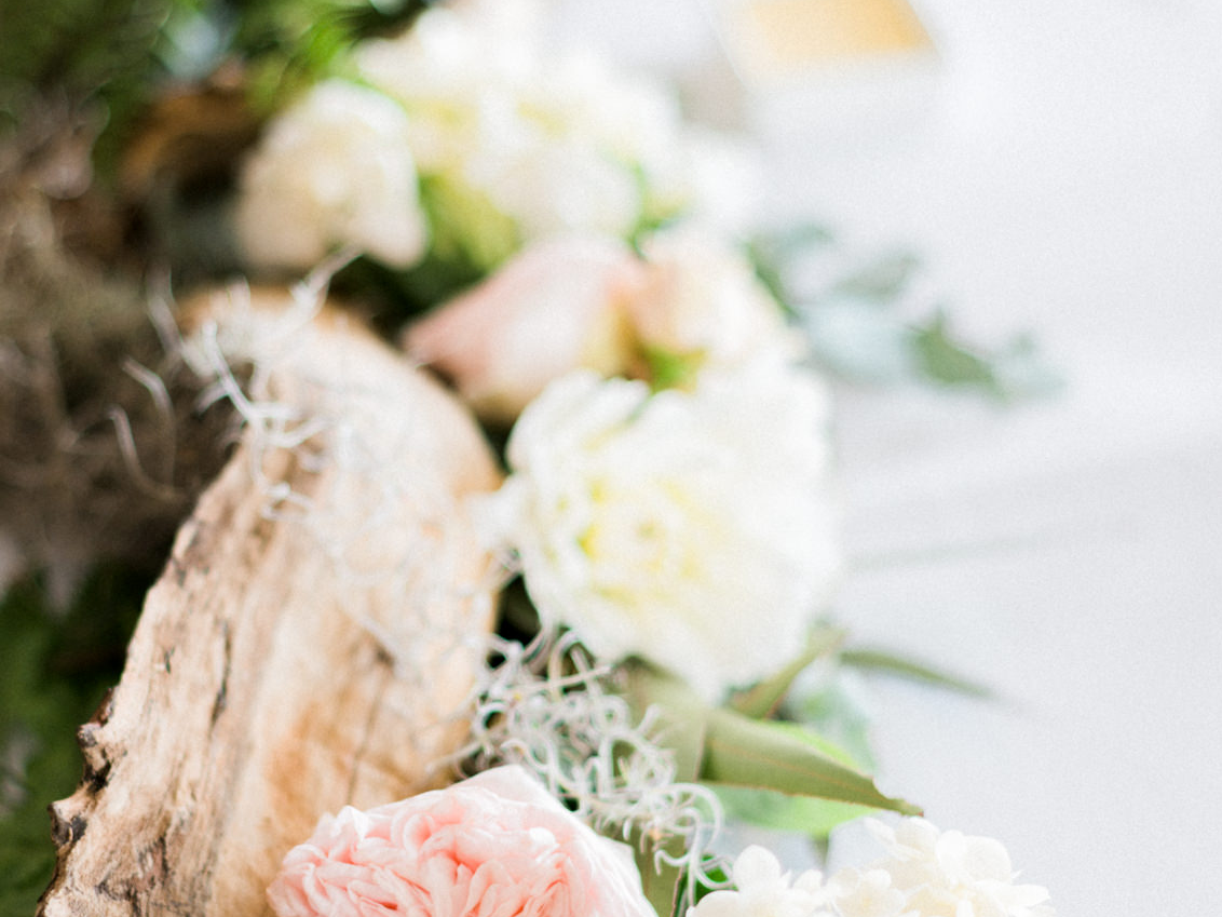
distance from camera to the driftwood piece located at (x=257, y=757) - 50.9 centimeters
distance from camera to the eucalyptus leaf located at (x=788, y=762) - 53.2 centimeters
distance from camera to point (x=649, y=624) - 54.2 centimeters
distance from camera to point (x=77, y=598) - 65.5 centimeters
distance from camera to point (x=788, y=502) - 55.7 centimeters
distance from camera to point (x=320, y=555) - 54.6 centimeters
